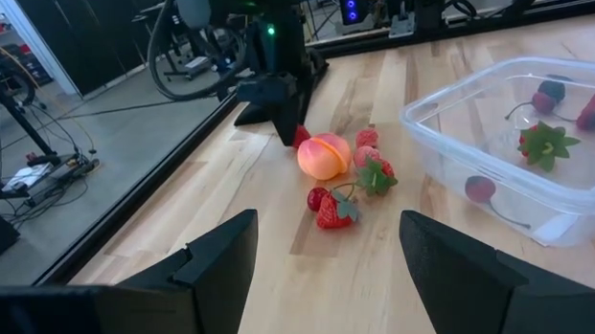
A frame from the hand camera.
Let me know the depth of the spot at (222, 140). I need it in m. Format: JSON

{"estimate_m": 0.51}

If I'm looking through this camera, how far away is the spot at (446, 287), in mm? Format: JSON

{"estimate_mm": 77}

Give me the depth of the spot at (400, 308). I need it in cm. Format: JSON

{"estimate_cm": 21}

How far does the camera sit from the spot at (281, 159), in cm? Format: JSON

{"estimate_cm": 42}

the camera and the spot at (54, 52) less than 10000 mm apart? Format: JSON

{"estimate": true}

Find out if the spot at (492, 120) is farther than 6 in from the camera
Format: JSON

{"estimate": true}

